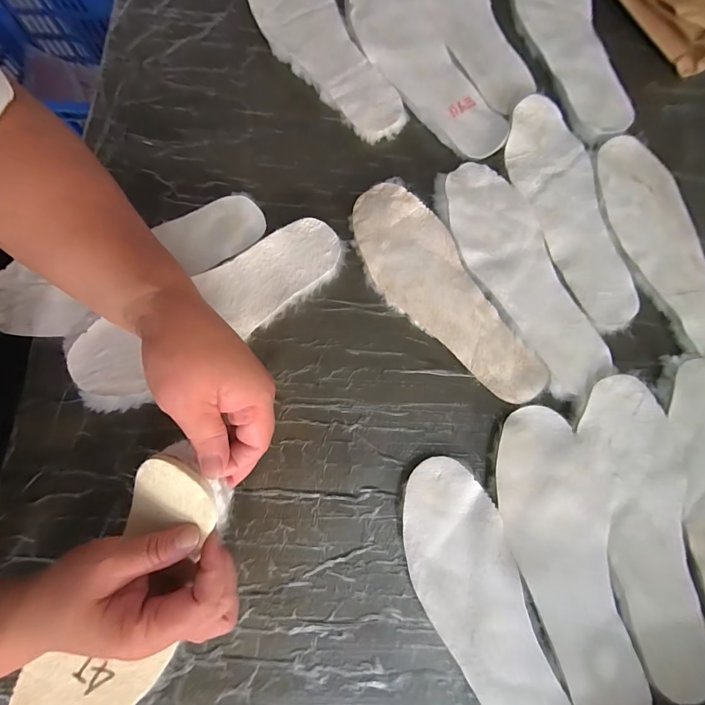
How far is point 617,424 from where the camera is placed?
336 mm

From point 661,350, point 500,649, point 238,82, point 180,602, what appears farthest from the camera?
point 238,82

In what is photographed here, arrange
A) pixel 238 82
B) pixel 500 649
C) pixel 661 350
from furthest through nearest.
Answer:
1. pixel 238 82
2. pixel 661 350
3. pixel 500 649

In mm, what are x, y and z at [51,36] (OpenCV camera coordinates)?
(-721, -757, 878)

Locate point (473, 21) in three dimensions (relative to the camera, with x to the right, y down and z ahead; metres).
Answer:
(0.141, -0.384, 0.425)

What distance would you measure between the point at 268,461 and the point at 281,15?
1.613ft

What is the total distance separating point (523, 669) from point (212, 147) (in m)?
0.563

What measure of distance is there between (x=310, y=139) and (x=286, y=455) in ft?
1.114

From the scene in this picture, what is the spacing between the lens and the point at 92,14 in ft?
2.704

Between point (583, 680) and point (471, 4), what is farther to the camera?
point (471, 4)

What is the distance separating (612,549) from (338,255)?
14.10 inches

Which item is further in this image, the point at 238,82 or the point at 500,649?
the point at 238,82

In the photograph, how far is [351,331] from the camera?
1.201 feet

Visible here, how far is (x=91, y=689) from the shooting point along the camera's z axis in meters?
0.270

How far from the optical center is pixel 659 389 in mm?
350

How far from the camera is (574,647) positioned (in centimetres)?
30.2

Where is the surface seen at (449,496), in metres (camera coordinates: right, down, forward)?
(0.084, 0.126, 0.319)

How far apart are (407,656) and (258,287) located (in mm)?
346

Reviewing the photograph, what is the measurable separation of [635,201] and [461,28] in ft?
0.919

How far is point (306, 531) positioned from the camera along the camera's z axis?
32.2cm

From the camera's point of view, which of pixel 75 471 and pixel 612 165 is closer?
pixel 75 471

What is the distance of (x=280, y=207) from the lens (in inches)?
15.26

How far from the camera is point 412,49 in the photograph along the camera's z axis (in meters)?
0.418
